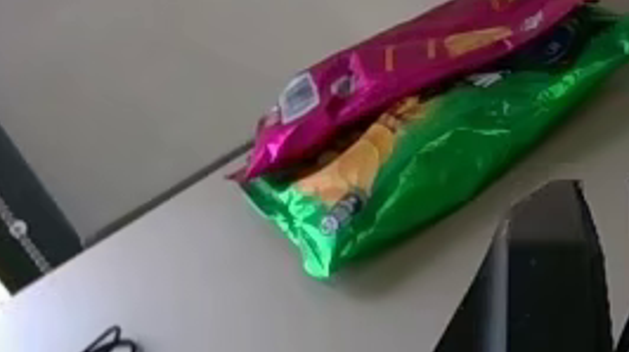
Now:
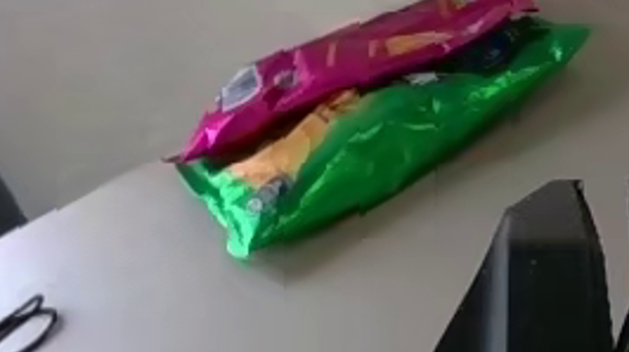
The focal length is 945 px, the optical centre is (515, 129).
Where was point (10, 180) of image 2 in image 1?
[60, 200]
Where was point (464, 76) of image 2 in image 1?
[527, 74]
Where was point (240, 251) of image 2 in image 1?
[319, 272]
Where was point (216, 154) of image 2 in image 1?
[279, 169]
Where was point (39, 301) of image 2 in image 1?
[116, 332]
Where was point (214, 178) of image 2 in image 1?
[280, 195]
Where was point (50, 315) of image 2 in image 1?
[129, 347]
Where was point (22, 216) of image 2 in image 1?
[79, 240]
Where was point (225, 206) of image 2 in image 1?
[297, 224]
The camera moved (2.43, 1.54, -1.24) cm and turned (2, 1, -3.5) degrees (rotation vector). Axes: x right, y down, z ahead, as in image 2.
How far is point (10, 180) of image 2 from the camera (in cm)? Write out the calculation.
Same point in image 1: (60, 200)
Lens distortion: too large to triangulate
Depth by eye ≈ 65.9 cm
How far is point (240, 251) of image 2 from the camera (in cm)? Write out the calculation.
Same point in image 1: (319, 272)
Lens distortion: small
With the camera's turn undone = (319, 272) rotated by (-2, -1, 3.5) degrees = (291, 294)
Disparity in x = 291 - 240 = 51 px
Pixels from centre = 291 - 515 = -224 px
Depth = (focal length · move right - pixels from centre · move ahead) / disparity = (945 · 2.43 - (-224) · (-1.24)) / 51 = (2296.35 - 277.76) / 51 = 2018.59 / 51 = 39.6 cm
